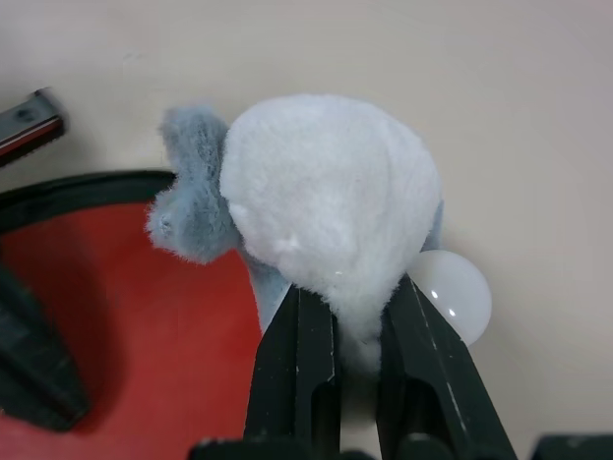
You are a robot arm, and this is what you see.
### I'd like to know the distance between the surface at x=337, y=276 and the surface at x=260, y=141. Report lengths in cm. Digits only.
3.1

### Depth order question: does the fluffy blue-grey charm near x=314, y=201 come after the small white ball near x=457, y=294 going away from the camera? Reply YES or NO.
NO.

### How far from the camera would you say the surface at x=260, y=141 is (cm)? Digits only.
7.7

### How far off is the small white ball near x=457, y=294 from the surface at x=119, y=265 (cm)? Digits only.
12.9

